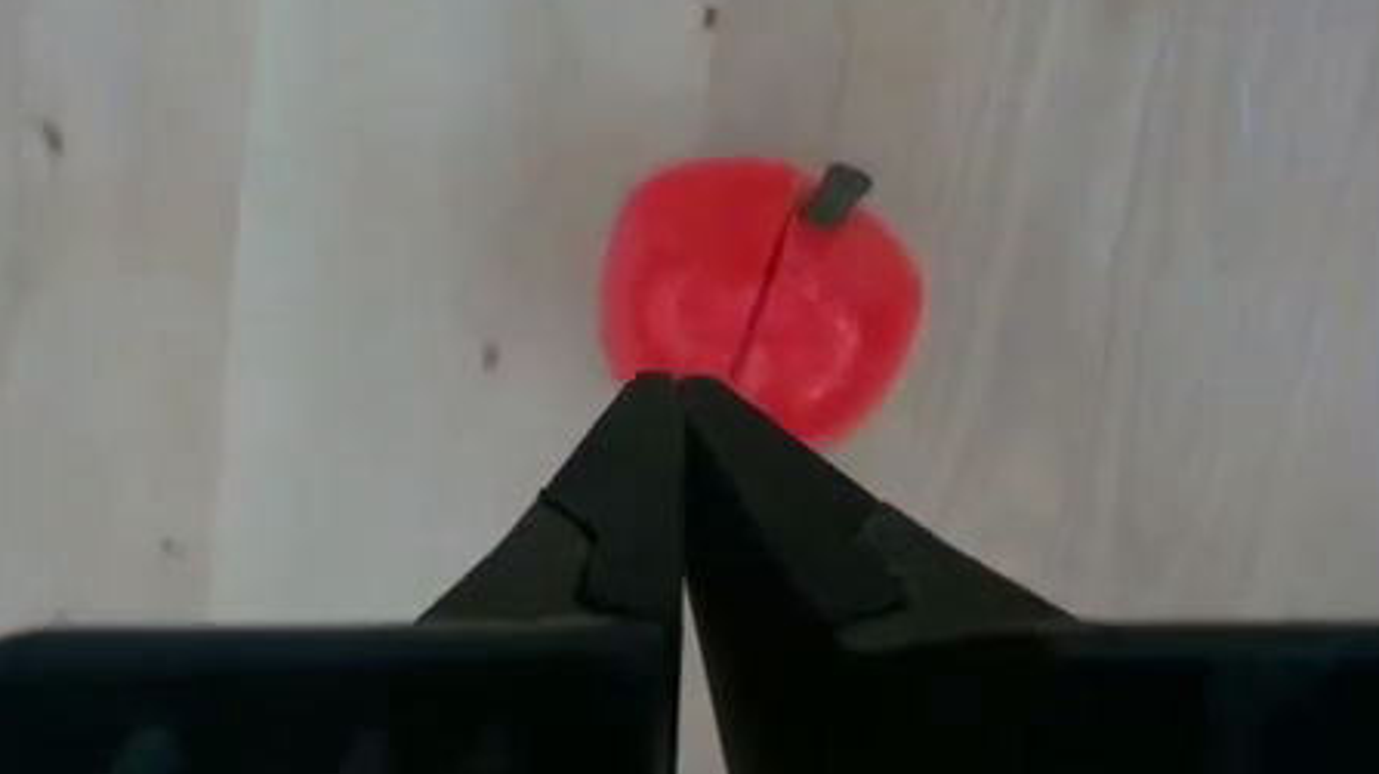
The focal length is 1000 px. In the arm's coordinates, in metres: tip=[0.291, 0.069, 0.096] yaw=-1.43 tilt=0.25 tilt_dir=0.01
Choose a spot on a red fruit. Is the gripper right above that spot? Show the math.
Red fruit: pixel (763, 294)
Where the gripper would land: (643, 328)
Gap right in the picture ≈ 0.019 m
Gap up in the picture ≈ 0.006 m
Picture right, in the arm's axes = (cos(yaw), sin(yaw)) = (cos(-1.43), sin(-1.43)) = (0.140, -0.990)
Picture up, in the arm's axes = (-sin(yaw), cos(yaw)) = (0.990, 0.140)
Move = gap right · picture right + gap up · picture up = 0.019 · (0.140, -0.990) + 0.006 · (0.990, 0.140) = (0.009, -0.018) m
Target = tip + move = (0.291, 0.069) + (0.009, -0.018) = (0.300, 0.051) m
Distance to move = √(0.009² + (-0.018)²) = 0.02012 m
Lined up (within 0.02 m)? 0.02012 ≥ 0.02, so no
